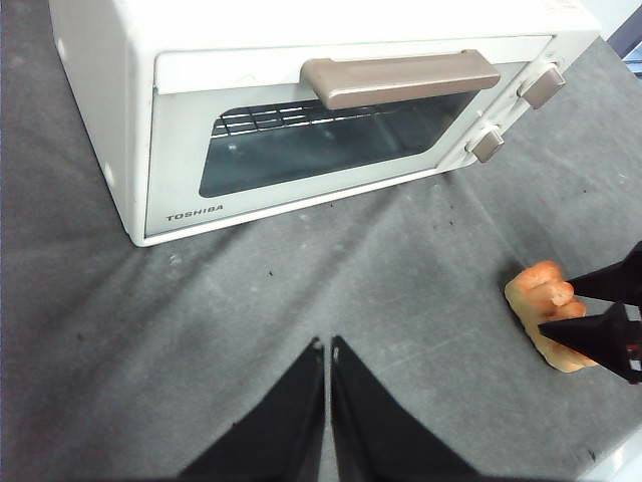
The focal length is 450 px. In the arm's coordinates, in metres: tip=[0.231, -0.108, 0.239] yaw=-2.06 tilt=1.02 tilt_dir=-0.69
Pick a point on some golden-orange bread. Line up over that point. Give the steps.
Golden-orange bread: pixel (538, 293)
Going straight down, the gripper lands at: (228, 469)
Gap right in the image ≈ 0.266 m
Gap up in the image ≈ 0.155 m
Image right, in the arm's axes = (cos(yaw), sin(yaw)) = (cos(-2.06), sin(-2.06)) = (-0.470, -0.883)
Image up, in the arm's axes = (-sin(yaw), cos(yaw)) = (0.883, -0.470)
Move = gap right × image right + gap up × image up = 0.266 × (-0.470, -0.883) + 0.155 × (0.883, -0.470) = (0.012, -0.308) m
Goal = tip + move = (0.231, -0.108) + (0.012, -0.308) = (0.243, -0.416) m
Length of the move = √(0.012² + (-0.308)²) = 0.308 m
Lined up before the move (within 0.02 m)? 0.308 ≥ 0.02, so no
